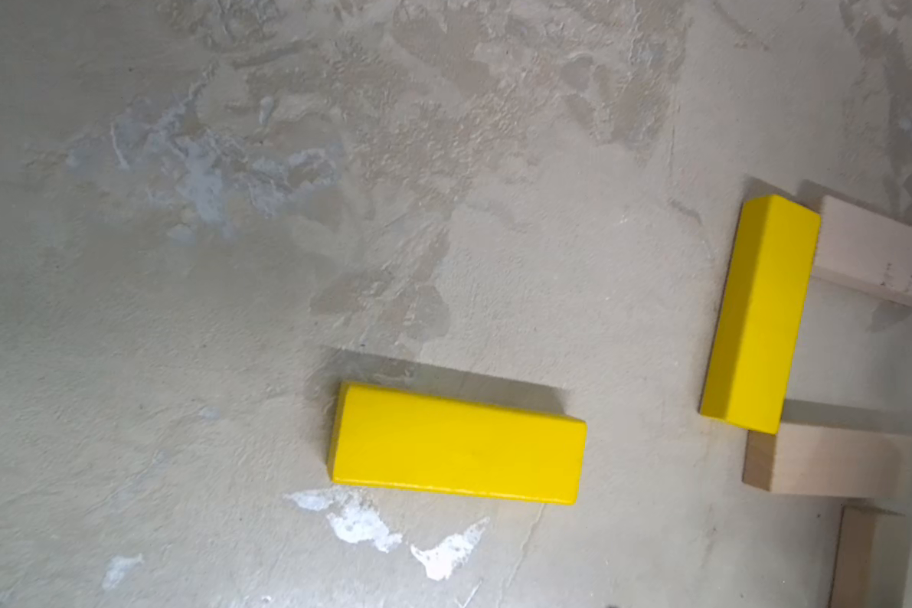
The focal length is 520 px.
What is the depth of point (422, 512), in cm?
19.0
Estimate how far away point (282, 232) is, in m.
0.17
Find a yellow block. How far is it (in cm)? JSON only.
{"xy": [412, 442], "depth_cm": 17.1}
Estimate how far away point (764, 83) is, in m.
0.23
